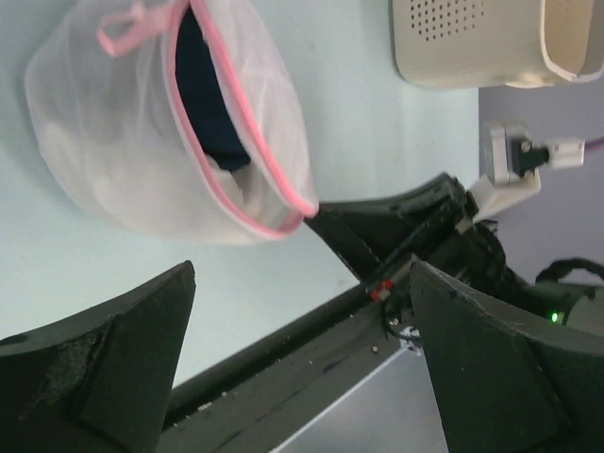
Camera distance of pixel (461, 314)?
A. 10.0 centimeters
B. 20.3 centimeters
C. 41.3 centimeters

A

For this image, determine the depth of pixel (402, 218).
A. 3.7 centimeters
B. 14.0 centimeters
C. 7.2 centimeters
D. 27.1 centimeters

D

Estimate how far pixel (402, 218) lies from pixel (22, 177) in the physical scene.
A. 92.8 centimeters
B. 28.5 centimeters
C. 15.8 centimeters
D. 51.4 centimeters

B

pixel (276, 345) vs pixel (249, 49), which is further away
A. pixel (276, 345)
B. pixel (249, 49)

A

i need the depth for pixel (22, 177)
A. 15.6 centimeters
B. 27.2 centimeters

B

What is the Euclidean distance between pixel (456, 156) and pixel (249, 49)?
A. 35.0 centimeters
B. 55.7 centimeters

B

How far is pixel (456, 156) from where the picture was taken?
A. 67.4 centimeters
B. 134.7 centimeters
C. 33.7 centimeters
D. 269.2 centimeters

A

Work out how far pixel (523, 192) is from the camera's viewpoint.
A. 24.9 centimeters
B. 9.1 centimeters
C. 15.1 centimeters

A

